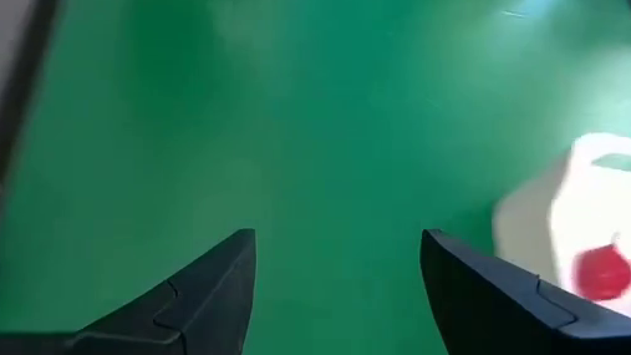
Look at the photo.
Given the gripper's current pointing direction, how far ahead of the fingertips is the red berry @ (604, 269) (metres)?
0.135 m
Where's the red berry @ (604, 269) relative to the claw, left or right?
right
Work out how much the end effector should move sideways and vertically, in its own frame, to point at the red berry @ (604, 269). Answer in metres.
right 0.186 m / down 0.091 m
